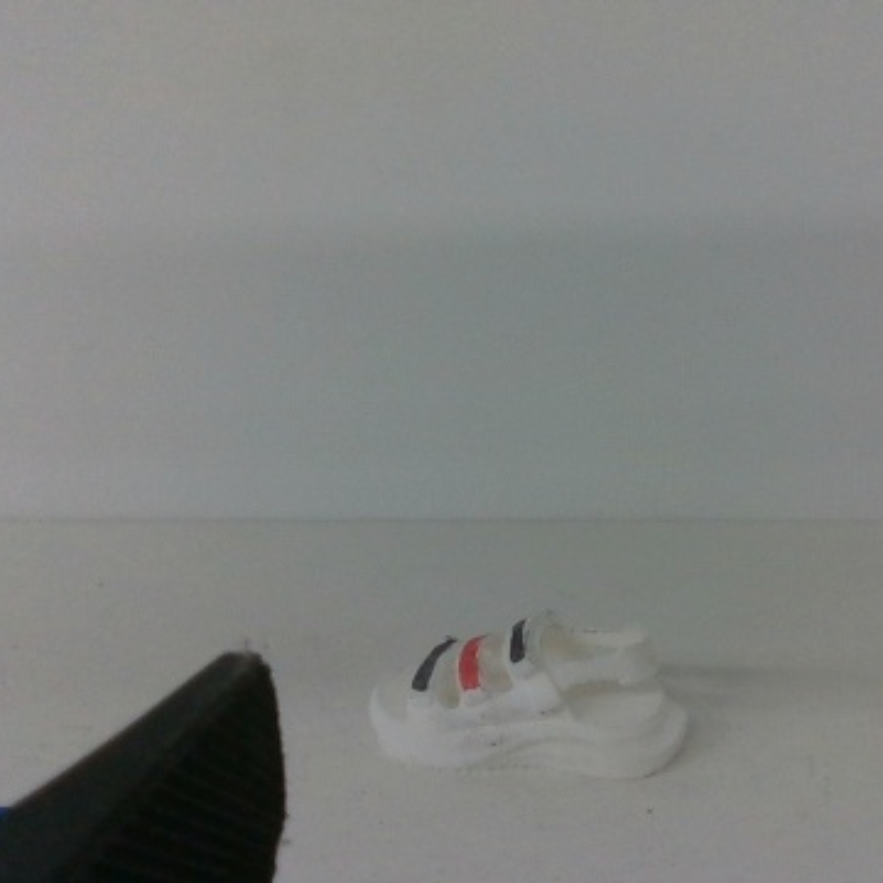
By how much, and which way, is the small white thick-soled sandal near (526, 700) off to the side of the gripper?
left: 1.7 cm
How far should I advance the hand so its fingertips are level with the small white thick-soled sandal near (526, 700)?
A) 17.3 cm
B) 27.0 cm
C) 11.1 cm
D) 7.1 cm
B
